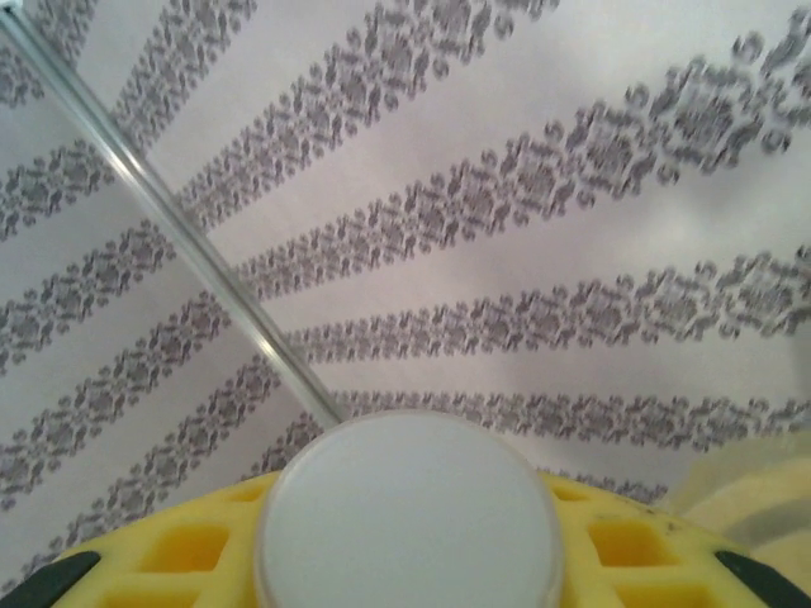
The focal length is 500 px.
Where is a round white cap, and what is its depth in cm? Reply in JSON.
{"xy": [407, 509], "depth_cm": 6.7}
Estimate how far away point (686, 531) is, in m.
0.068
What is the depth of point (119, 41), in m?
0.583
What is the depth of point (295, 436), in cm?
86.9
